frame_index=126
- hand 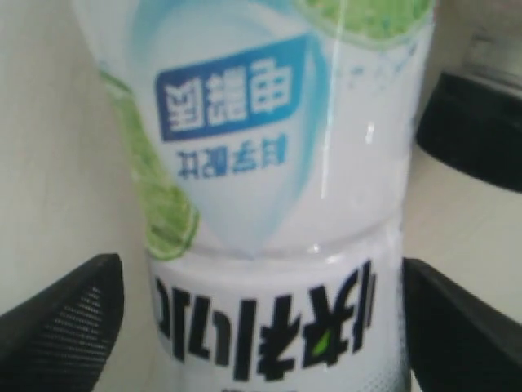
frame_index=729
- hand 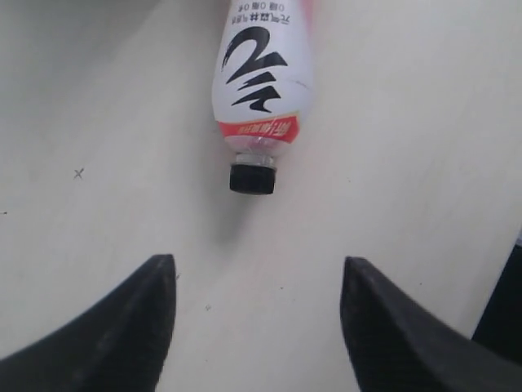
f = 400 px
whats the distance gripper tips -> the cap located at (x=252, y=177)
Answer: From the fingertips, the distance to the cap located at (x=252, y=177) comes to 5.5 inches.
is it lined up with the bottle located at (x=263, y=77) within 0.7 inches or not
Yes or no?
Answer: no
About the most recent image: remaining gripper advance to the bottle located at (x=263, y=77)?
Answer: Looking down the gripper's axis, the fingertips are behind the bottle located at (x=263, y=77) by 5.7 inches.
